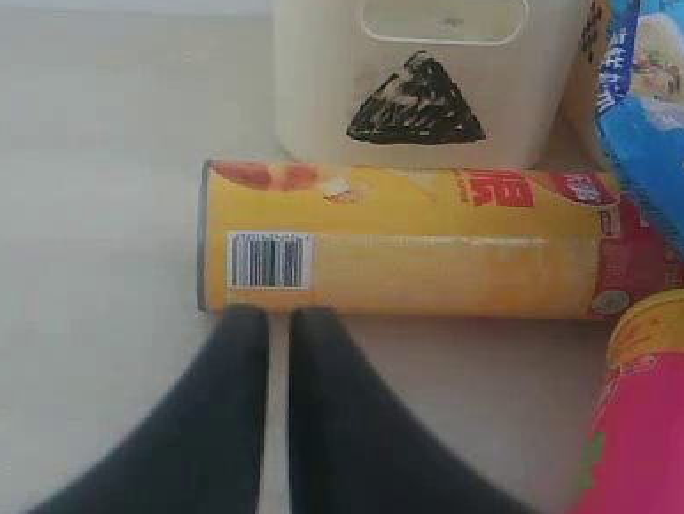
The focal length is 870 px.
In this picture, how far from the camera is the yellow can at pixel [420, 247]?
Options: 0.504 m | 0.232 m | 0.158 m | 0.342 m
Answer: 0.342 m
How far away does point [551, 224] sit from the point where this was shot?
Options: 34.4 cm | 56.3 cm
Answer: 34.4 cm
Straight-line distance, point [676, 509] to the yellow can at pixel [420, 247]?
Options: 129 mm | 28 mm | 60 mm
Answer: 129 mm
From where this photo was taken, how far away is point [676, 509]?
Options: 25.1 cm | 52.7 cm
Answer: 25.1 cm
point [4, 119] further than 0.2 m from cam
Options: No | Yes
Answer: Yes
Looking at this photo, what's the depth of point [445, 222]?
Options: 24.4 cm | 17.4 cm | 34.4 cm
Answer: 34.4 cm
